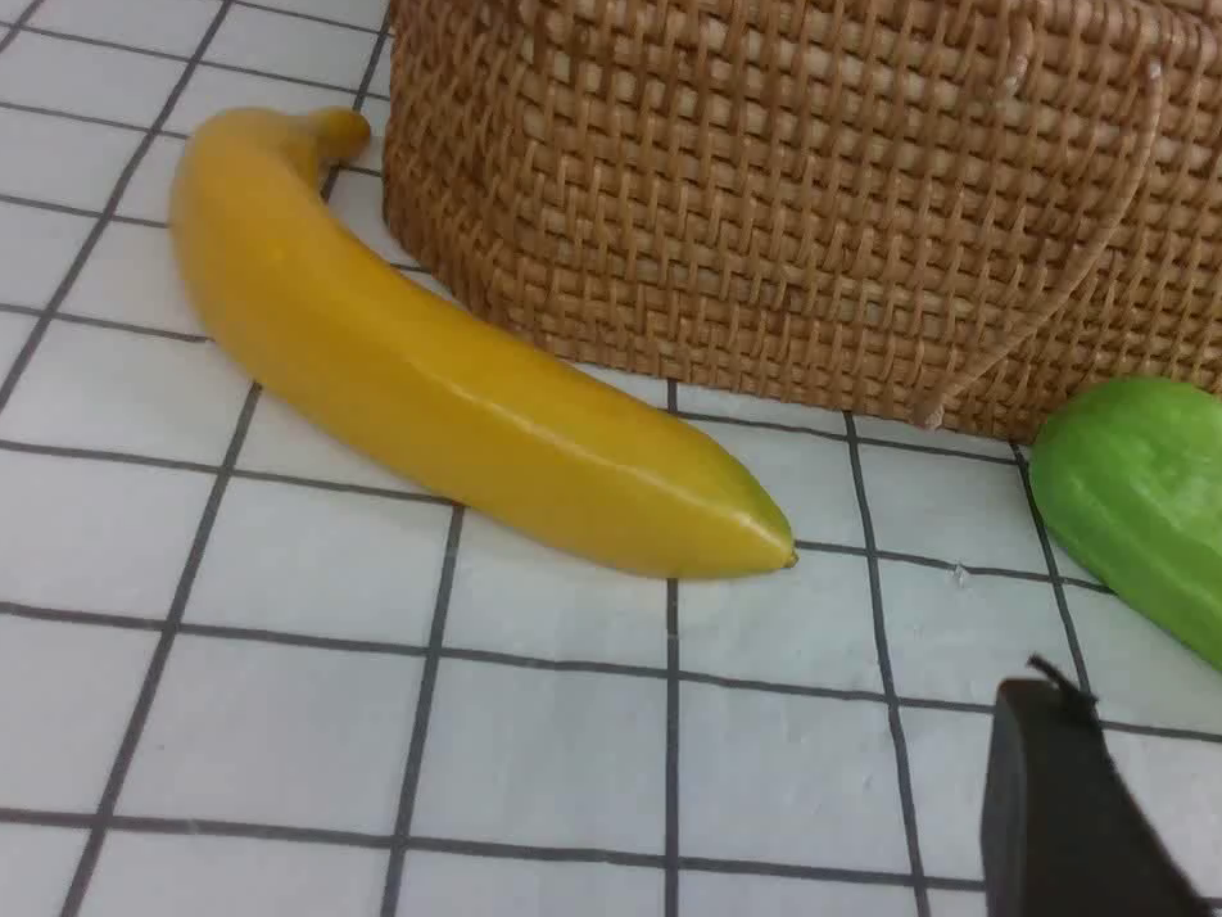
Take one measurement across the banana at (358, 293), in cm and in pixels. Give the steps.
Real size ≈ 16.0 cm
Edges: (190, 139), (668, 577)
Apparent size = sqrt((668 - 190)^2 + (577 - 139)^2) = 648 px
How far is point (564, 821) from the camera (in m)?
0.214
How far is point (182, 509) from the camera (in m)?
0.241
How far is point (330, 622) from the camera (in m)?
0.231
